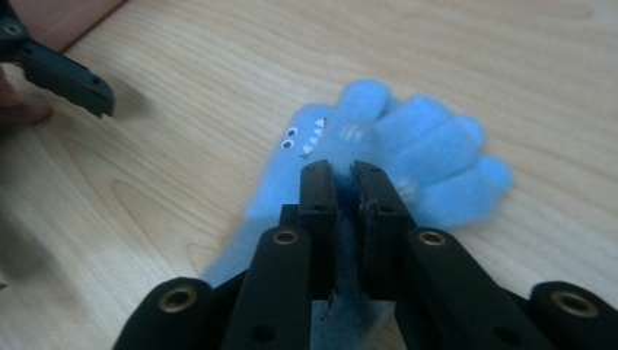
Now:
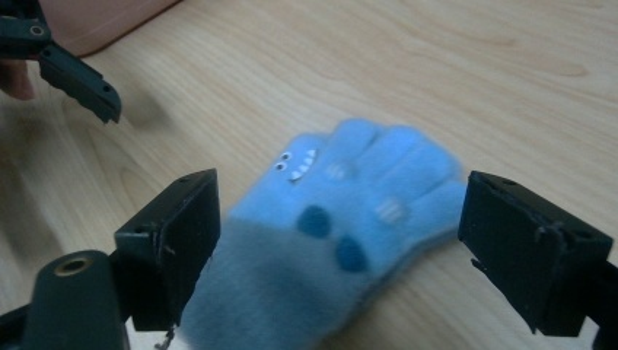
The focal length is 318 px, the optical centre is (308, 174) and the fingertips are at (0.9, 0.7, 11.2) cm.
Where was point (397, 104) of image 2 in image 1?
[401, 71]
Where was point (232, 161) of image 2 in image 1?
[235, 155]
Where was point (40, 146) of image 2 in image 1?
[13, 171]
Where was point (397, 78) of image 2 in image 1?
[396, 42]
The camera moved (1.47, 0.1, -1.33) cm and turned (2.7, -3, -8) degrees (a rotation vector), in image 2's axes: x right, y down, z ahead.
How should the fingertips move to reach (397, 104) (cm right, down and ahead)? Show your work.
Match in image 1: (401, 71)
Lens distortion: small
With the camera's turn undone = (401, 71) rotated by (-2.7, 3, 8) degrees = (431, 101)
Parallax in x = 431 − 397 = 34 px
Pixels from centre = 431 − 308 = 123 px
Depth = (focal length × move right − pixels from centre × move ahead) / parallax = (318 × 1.47 − 123 × (-1.33)) / 34 = (467.46 − (-163.59)) / 34 = 631.05 / 34 = 18.6 cm
Right of the camera = (x − centre x) × depth / focal length = (397 − 308) × 18.6 / 318 = 5.2 cm
Down from the camera = (y − centre y) × depth / focal length = (104 − 174) × 18.6 / 318 = -4.1 cm
From the fingertips = (right, down, depth) − fingertips = (5.2, -4.1, 18.6) − (0.9, 0.7, 11.2) = (4.3, -4.8, 7.4) cm
Between the fingers? no
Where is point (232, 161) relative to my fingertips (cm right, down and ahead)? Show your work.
Match in image 1: (235, 155)
Lens distortion: small
With the camera's turn undone = (235, 155) rotated by (-2.7, 3, 8) degrees = (255, 161)
Parallax in x = 255 − 232 = 23 px
Pixels from centre = 255 − 308 = -53 px
Depth = (focal length × move right − pixels from centre × move ahead) / parallax = (318 × 1.47 − (-53) × (-1.33)) / 23 = (467.46 − 70.49) / 23 = 396.97 / 23 = 17.3 cm
Right of the camera = (x − centre x) × depth / focal length = (232 − 308) × 17.3 / 318 = -4.1 cm
Down from the camera = (y − centre y) × depth / focal length = (161 − 174) × 17.3 / 318 = -0.7 cm
From the fingertips = (right, down, depth) − fingertips = (-4.1, -0.7, 17.3) − (0.9, 0.7, 11.2) = (-5.0, -1.4, 6.1) cm
Between the fingers? no
